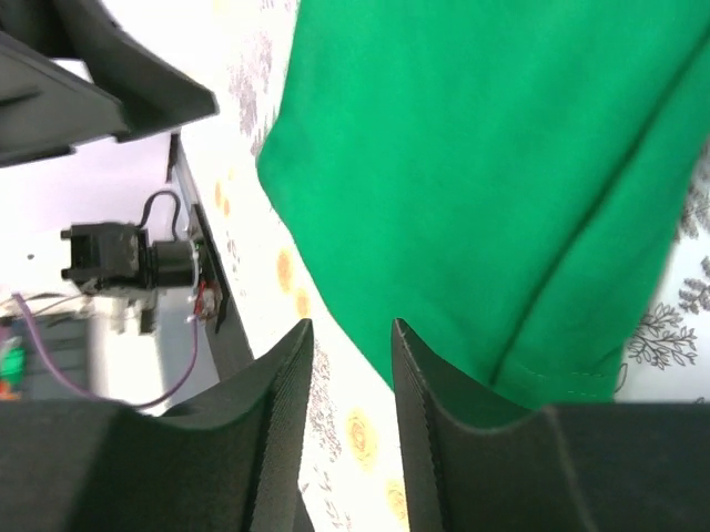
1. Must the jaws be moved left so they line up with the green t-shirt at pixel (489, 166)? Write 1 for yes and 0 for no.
0
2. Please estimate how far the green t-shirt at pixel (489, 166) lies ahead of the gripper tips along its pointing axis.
1.9 inches
